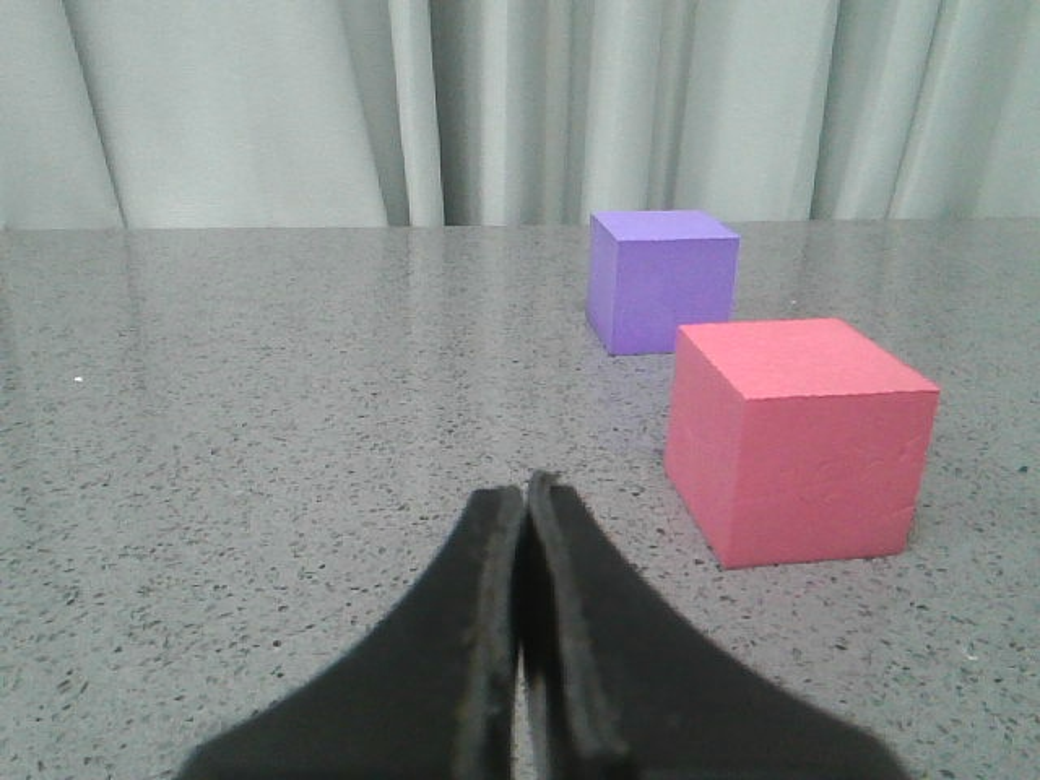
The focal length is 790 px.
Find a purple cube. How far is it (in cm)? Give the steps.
Pixel: (662, 275)
Edge pixels: (589, 282), (733, 282)
Size in pixels = 733 - 589 = 144 px
True size: about 7.7 cm
Distance = focal length * true size / size in pixels = 790 * 7.7 / 144 = 42.2 cm
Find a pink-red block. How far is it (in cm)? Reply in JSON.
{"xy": [800, 426], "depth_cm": 23.0}
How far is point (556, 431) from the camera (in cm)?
32.6
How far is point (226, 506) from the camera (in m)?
0.27
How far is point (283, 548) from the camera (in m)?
0.25
